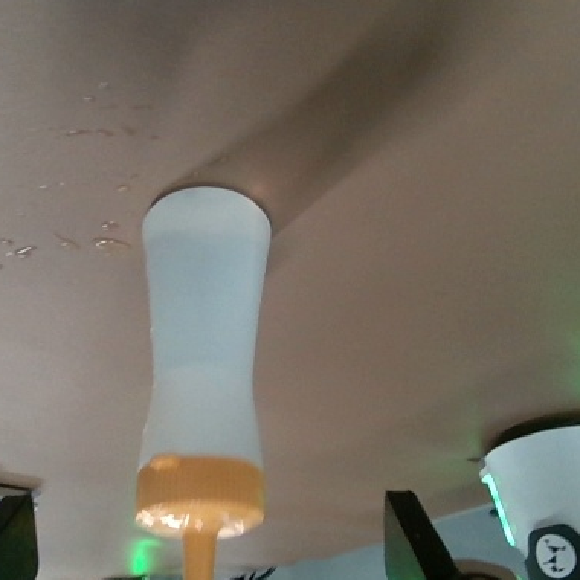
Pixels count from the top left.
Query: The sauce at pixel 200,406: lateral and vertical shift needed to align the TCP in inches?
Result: left by 0.4 in, then up by 0.0 in
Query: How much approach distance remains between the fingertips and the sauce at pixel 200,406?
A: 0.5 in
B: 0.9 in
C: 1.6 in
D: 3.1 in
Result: D
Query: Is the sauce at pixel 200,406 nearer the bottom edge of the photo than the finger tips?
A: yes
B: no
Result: B
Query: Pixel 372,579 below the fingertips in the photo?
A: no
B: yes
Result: B
